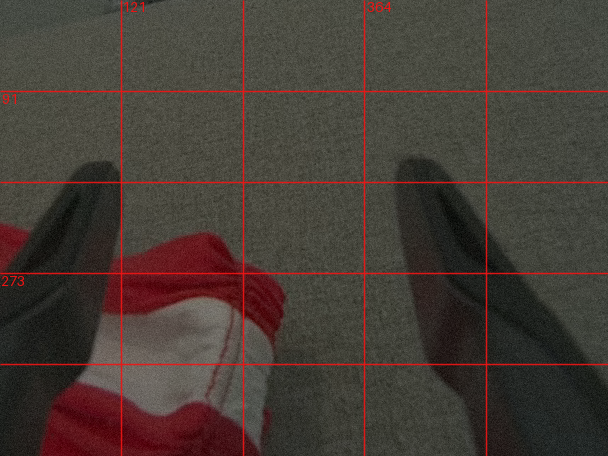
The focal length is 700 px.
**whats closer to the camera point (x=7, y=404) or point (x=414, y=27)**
point (x=7, y=404)

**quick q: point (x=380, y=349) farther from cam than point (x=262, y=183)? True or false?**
false

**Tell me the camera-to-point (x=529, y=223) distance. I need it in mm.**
about 221 millimeters

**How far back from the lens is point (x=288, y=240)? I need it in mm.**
about 225 millimeters

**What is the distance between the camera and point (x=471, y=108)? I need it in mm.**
about 260 millimeters

